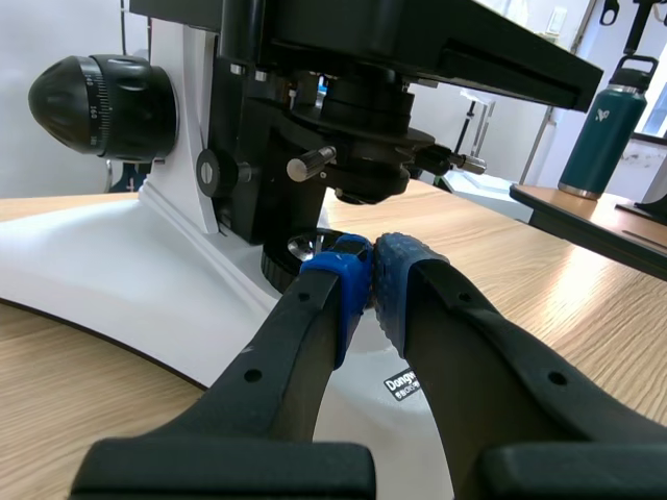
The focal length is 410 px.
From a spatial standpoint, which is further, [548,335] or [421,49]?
[548,335]

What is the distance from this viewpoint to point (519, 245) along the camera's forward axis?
549 millimetres

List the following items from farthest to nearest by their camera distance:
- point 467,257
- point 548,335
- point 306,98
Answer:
point 467,257, point 548,335, point 306,98

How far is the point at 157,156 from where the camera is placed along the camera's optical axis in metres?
0.226

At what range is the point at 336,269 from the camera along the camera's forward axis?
0.346 feet

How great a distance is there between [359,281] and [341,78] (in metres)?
0.076

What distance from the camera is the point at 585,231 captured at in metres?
0.756

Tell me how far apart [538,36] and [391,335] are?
0.095m

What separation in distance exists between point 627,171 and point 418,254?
3.561m

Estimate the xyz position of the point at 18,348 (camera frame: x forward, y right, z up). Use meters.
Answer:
(0.212, -0.167, -0.048)

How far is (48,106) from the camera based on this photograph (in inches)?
7.35

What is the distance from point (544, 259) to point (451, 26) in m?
0.486

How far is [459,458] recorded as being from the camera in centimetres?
8.7

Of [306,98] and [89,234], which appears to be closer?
[306,98]

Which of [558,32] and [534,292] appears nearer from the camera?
[534,292]

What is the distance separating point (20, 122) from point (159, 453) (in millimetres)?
1368

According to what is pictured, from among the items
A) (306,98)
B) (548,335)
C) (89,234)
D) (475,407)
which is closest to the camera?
(475,407)

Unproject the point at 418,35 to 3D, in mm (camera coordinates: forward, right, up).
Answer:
(84, 17, 46)

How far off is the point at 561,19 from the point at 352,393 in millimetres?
3468

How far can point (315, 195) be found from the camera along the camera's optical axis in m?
0.214

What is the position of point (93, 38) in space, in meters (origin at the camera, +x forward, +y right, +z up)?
(1.109, -0.667, 0.602)

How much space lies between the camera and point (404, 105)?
0.497 feet

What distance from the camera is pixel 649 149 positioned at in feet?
9.189
